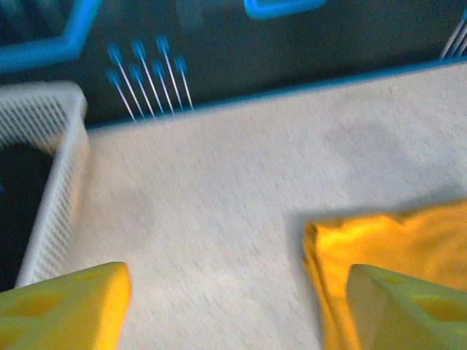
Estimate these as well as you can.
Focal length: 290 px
Lateral offset direction of the cloth at 420,243 relative to the TCP: left or right?
Answer: Right
What distance is the cloth at 420,243 from the camera at?
Answer: 13.9 inches
